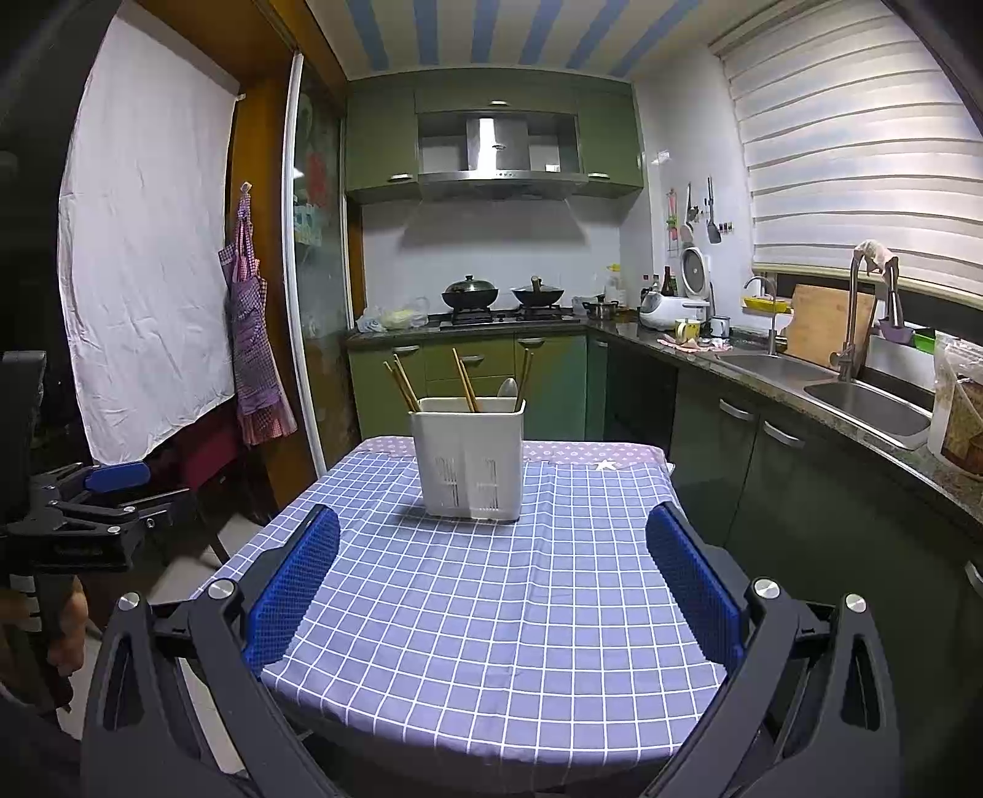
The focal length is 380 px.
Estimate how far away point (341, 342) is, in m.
1.92
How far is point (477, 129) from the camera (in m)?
1.83
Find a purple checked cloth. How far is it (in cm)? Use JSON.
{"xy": [530, 652], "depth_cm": 29.6}
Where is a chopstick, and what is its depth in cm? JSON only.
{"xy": [469, 397], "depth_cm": 51.6}
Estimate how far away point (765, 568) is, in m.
0.69
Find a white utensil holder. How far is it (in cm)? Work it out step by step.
Location: (469, 455)
Endpoints: (416, 456), (521, 459)
Size in the image = √((521 − 416)² + (459 − 456)²) = 105 px
True size ≈ 13.9 cm
Depth = focal length × true size / size in the image = 380 × 13.9 / 105 = 50.3 cm
